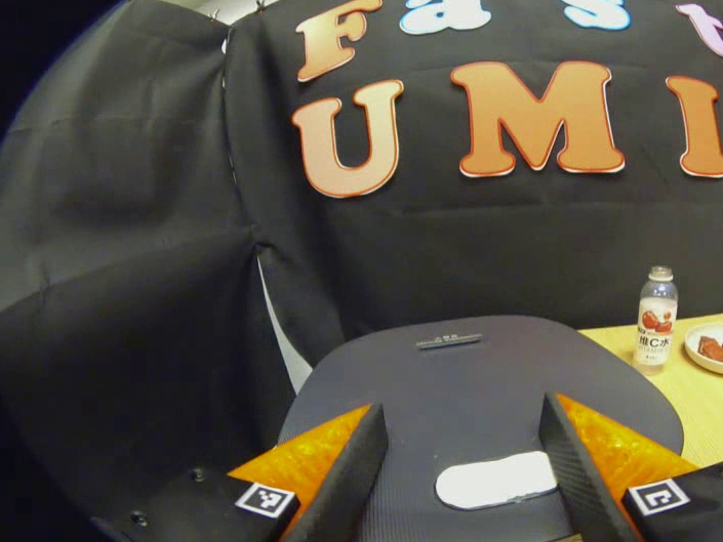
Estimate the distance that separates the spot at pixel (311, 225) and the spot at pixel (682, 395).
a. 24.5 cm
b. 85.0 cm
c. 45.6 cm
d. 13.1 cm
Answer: b
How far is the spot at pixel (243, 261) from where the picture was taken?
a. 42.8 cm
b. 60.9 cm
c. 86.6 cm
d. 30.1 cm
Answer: c
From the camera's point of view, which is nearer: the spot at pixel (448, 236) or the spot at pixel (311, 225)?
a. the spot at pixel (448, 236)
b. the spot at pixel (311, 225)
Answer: a
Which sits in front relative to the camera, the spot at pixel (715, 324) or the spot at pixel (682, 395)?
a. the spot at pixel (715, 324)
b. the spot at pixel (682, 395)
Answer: b
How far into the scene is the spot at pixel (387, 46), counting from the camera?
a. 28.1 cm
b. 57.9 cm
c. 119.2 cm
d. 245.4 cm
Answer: b
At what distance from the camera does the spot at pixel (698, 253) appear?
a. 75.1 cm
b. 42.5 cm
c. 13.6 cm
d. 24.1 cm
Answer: b
